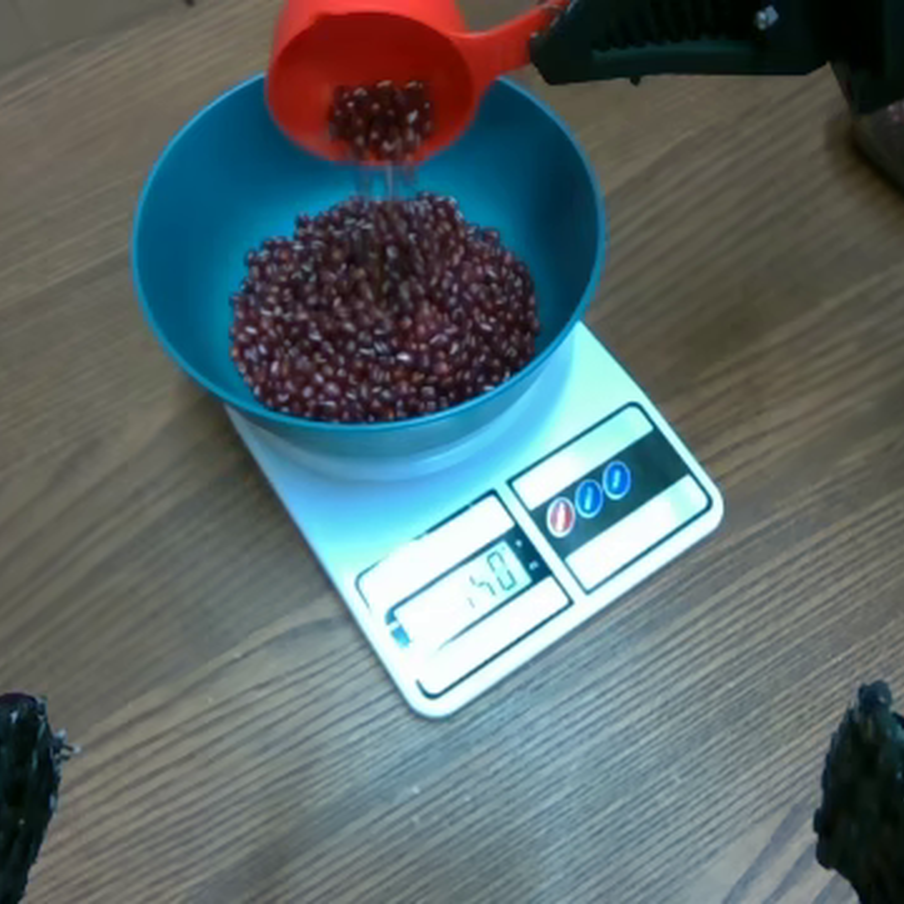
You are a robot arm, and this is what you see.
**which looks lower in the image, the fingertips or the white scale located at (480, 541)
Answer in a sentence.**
The fingertips are lower in the image.

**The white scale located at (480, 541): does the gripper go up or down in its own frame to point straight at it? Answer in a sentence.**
To aim directly at the white scale located at (480, 541), the end effector must shift, in its own frame, down.

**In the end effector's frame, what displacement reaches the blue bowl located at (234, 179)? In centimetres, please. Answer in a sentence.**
The arm brings its fingertips to the blue bowl by translating the gripper 8.9 cm to the left, 2.7 cm up and 27.7 cm forward.

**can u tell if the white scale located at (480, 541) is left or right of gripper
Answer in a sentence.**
To bring the tool in line with the white scale, nudge it right.

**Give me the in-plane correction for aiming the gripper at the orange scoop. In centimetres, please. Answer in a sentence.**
The gripper is lined up with the orange scoop once it moves 2.8 cm to the left and 7.6 cm up.

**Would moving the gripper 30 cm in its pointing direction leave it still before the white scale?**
no

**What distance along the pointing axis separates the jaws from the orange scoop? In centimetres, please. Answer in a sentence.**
The fingertips would come level with the orange scoop after a forward move of 19.2 cm.

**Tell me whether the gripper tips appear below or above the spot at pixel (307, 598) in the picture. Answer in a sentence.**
The gripper tips appear below the spot at pixel (307, 598) in the picture.

